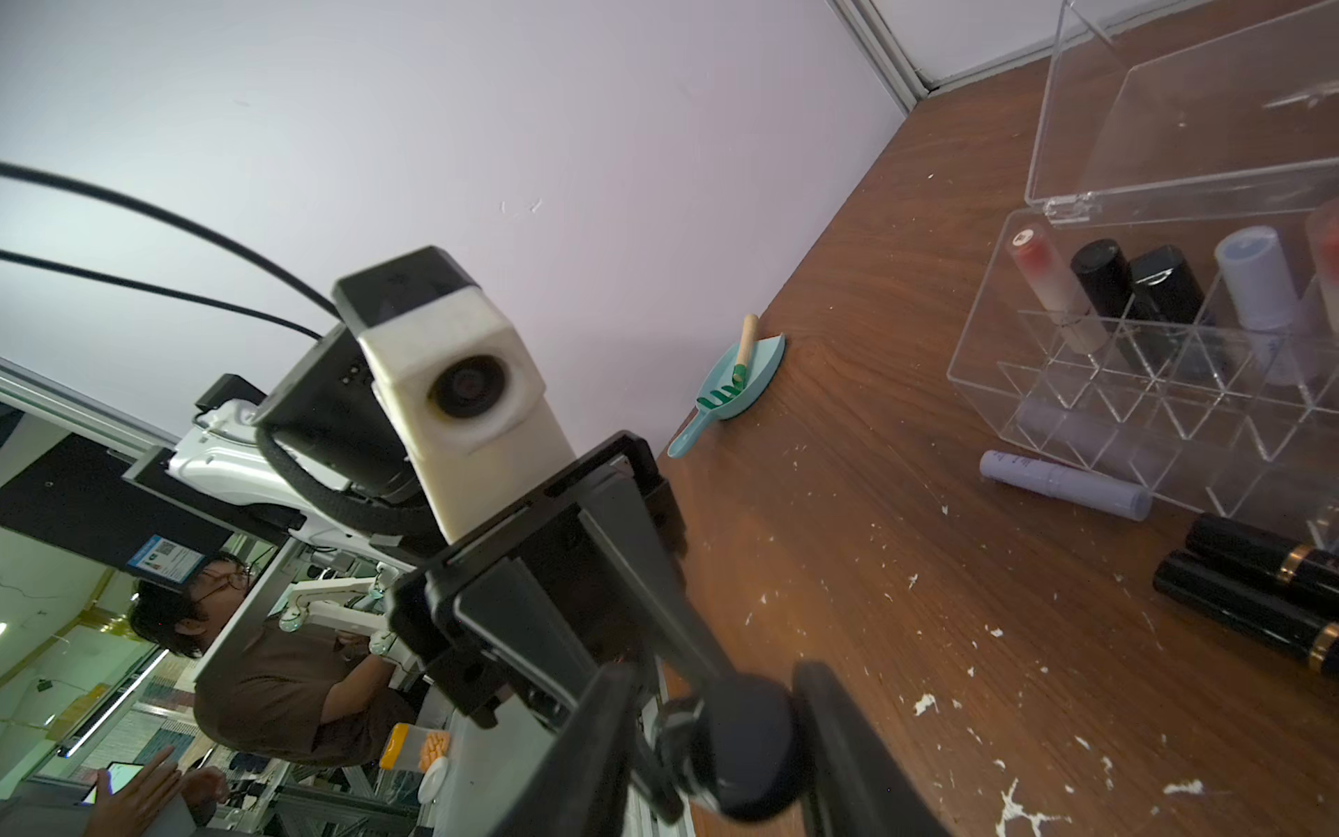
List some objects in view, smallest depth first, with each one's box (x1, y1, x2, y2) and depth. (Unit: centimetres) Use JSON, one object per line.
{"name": "black cosmetic tube", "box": [1129, 245, 1204, 324], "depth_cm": 21.6}
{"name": "pink lip gloss tube", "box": [1006, 224, 1108, 355], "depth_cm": 26.7}
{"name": "teal dustpan", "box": [667, 335, 785, 458], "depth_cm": 64.5}

